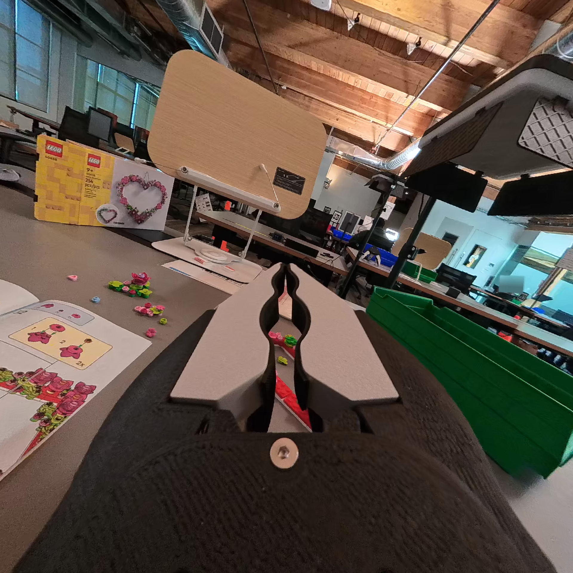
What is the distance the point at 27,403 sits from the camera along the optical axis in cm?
16.2

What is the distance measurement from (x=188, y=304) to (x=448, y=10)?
3.93 meters

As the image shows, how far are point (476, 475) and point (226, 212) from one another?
2.38 meters

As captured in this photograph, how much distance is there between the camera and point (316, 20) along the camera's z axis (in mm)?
3499

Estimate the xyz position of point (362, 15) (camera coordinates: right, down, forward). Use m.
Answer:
(0.982, -3.501, 3.107)

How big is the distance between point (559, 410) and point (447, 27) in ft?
12.57

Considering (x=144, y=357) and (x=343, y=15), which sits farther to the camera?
(x=343, y=15)

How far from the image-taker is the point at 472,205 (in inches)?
21.91

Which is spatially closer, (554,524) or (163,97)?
(554,524)

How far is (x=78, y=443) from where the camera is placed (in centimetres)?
15.4

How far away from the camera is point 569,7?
2.19 meters

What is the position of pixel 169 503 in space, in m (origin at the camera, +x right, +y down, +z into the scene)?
(-0.021, 0.039, 0.043)

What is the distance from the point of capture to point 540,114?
0.899ft

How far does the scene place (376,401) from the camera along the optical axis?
6.4cm

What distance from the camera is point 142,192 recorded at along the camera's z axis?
1.761ft

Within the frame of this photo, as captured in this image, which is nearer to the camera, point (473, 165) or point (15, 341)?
point (15, 341)

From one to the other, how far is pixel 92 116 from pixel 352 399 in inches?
170.01
